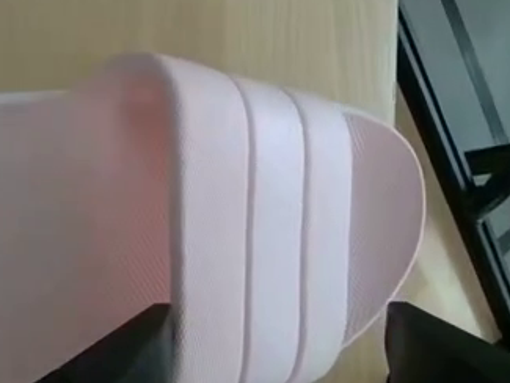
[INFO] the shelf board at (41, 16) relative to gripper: left: 7 centimetres, then up: 7 centimetres, then forward: 8 centimetres
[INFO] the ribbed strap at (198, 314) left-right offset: left: 2 centimetres
